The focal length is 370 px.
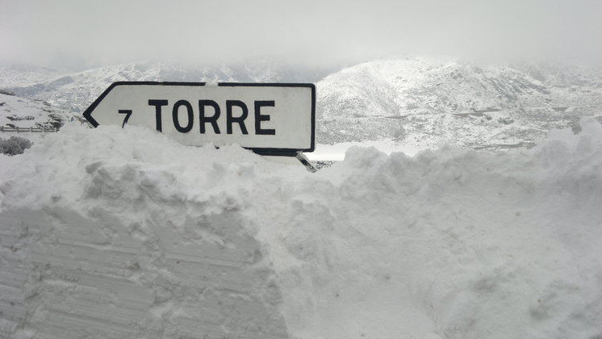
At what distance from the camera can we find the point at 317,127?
3769mm

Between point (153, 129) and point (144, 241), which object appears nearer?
point (144, 241)

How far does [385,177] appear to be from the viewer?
315 cm

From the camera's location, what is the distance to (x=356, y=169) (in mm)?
3311

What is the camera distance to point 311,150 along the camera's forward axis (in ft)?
12.2

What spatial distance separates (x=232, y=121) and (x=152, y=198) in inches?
49.4

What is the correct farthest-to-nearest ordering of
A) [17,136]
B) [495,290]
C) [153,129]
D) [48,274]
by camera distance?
[17,136]
[153,129]
[48,274]
[495,290]

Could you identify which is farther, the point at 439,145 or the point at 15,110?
the point at 15,110

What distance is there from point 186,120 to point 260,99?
868 mm

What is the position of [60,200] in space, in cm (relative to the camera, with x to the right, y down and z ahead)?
(-195, 25, 300)

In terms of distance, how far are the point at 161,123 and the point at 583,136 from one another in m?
3.83

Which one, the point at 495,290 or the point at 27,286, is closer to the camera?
the point at 495,290

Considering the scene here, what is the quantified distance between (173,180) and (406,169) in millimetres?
1921

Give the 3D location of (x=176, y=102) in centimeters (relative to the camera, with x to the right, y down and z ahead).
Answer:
(-132, -71, 393)

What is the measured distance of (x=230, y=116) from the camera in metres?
3.83

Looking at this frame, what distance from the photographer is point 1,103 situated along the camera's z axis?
25.8 feet

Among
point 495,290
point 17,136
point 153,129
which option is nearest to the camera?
point 495,290

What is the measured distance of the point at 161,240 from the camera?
9.27 feet

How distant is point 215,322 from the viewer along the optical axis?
2.71 m

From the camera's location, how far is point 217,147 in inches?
153

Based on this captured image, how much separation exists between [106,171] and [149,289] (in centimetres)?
99

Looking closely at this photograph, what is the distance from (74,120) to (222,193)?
299 cm

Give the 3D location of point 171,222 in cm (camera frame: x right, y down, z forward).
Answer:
(-98, 40, 280)
